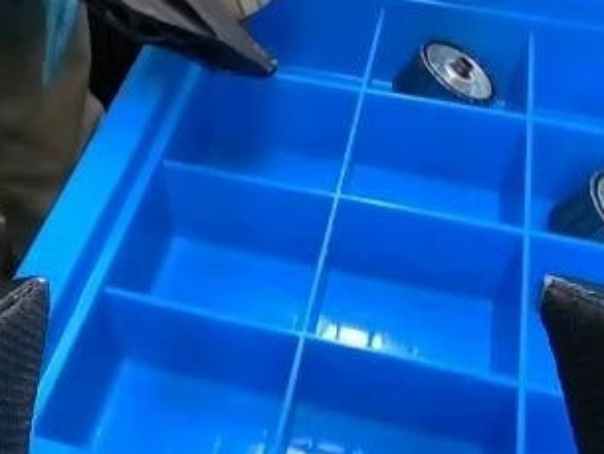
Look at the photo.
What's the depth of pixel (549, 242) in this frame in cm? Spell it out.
Twenty-three centimetres.
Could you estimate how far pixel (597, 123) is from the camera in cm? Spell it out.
Thirty centimetres.
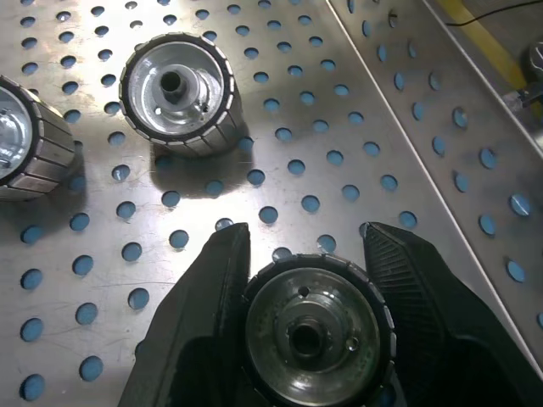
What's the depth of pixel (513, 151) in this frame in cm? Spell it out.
Twelve centimetres.
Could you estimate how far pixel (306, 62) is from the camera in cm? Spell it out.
Fifteen centimetres.
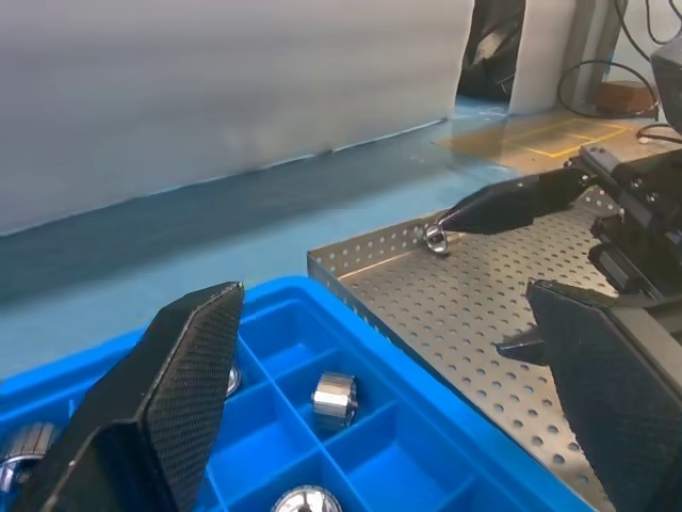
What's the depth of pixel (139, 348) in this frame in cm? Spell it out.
Seven centimetres.
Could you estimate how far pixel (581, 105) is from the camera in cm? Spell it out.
One hundred two centimetres.
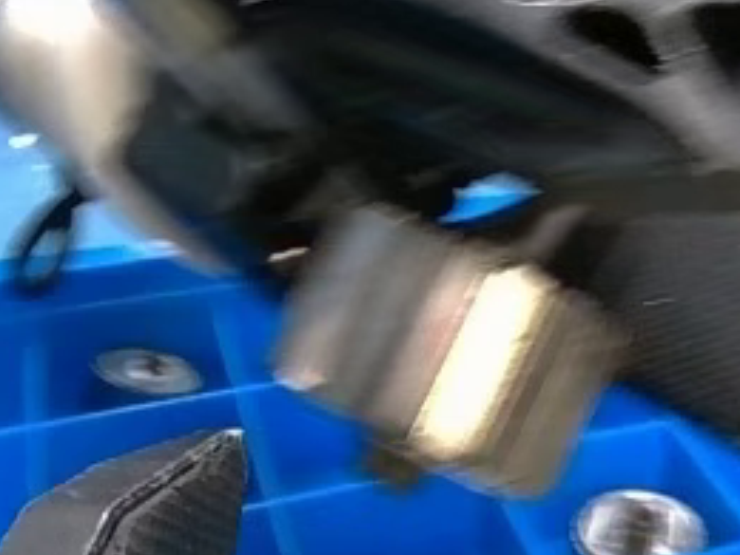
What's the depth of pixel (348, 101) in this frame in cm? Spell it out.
Twelve centimetres.
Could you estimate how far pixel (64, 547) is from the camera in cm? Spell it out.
Eight centimetres.
